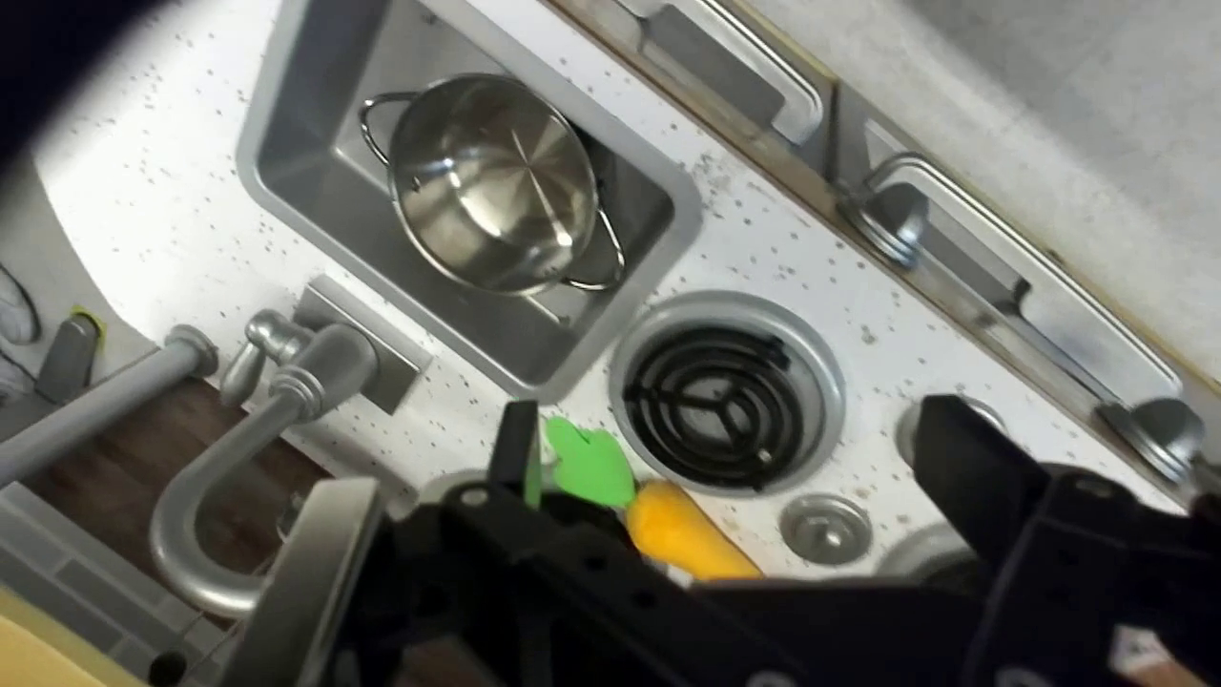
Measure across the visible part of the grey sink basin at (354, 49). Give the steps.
Actual span: about 25.5 cm
Edge pixels: (273, 35), (636, 309)
Span in the image = sqrt((636 - 273)^2 + (309 - 35)^2) = 455 px
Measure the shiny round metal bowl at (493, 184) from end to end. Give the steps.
Actual span: about 12.7 cm
Edge pixels: (452, 77), (527, 293)
Span in the image = sqrt((527 - 452)^2 + (293 - 77)^2) = 229 px
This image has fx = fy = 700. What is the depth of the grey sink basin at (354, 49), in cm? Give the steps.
Distance from the camera = focal length * actual span / span in the image = 700 * 25.5 / 455 = 39.2 cm
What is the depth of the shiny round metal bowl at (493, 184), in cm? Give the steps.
Distance from the camera = focal length * actual span / span in the image = 700 * 12.7 / 229 = 38.8 cm
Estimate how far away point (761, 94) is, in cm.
45.4
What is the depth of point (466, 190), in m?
0.419
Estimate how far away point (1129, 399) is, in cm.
45.2
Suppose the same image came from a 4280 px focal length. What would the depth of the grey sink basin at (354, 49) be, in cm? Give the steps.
Distance from the camera = focal length * actual span / span in the image = 4280 * 25.5 / 455 = 239.9 cm
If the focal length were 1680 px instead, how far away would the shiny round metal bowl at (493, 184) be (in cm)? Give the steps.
Distance from the camera = focal length * actual span / span in the image = 1680 * 12.7 / 229 = 93.2 cm
